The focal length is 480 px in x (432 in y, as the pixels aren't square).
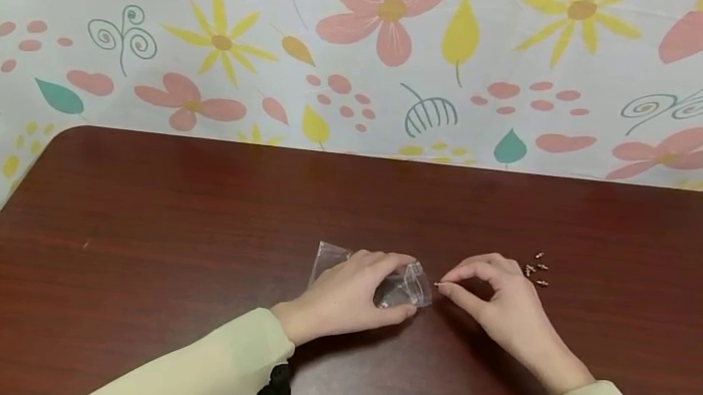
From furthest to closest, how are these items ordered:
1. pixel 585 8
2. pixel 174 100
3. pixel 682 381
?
pixel 174 100 > pixel 682 381 > pixel 585 8

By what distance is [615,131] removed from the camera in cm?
59.2

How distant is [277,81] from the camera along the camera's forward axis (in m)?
0.575

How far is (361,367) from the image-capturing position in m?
0.520

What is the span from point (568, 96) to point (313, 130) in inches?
12.63

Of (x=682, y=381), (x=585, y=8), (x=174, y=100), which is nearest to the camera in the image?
(x=585, y=8)

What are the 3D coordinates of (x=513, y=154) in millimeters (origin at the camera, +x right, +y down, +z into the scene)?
(222, -67, 667)

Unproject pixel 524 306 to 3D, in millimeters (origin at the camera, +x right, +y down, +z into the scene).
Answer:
(164, 115, 467)

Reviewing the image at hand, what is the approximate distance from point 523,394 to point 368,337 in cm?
17.1

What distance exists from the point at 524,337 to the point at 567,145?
30.5 cm

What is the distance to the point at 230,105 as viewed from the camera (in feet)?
2.077

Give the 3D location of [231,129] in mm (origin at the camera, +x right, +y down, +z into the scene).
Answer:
(-178, -113, 690)

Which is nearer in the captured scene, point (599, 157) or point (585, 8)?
point (585, 8)

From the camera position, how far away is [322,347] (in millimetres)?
532

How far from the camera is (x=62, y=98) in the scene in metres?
0.662

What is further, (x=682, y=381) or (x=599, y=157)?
(x=599, y=157)

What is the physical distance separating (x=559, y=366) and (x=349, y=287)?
0.205 meters

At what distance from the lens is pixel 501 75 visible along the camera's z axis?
21.14 inches

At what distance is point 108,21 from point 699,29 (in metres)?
0.607

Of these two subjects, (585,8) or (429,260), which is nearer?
(585,8)

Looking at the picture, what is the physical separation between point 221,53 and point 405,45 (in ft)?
0.690

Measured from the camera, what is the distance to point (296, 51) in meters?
0.526

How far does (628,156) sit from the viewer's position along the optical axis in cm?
64.6
